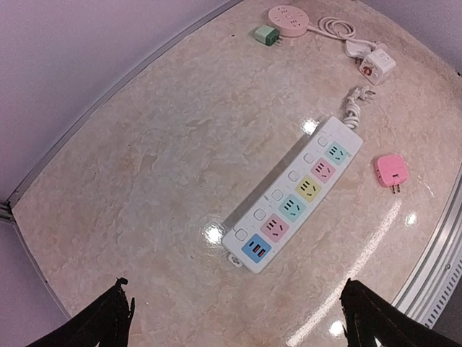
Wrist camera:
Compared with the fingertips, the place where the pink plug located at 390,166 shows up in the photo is higher.
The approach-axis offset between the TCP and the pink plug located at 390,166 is 317 millimeters.
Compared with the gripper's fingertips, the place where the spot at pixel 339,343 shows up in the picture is lower.
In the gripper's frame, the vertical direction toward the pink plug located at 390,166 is down.
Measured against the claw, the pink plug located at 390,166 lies right.
